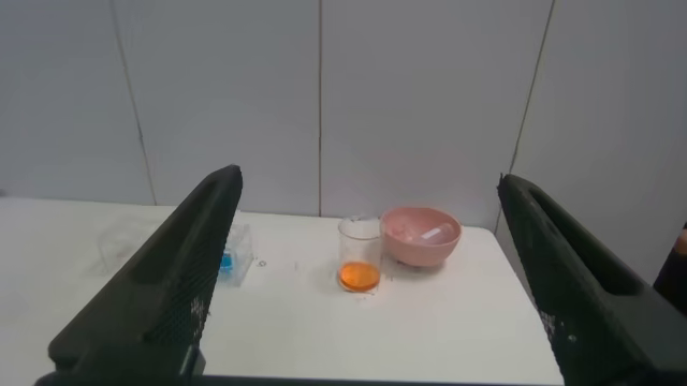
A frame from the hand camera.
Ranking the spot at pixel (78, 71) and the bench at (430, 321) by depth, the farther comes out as the spot at pixel (78, 71).
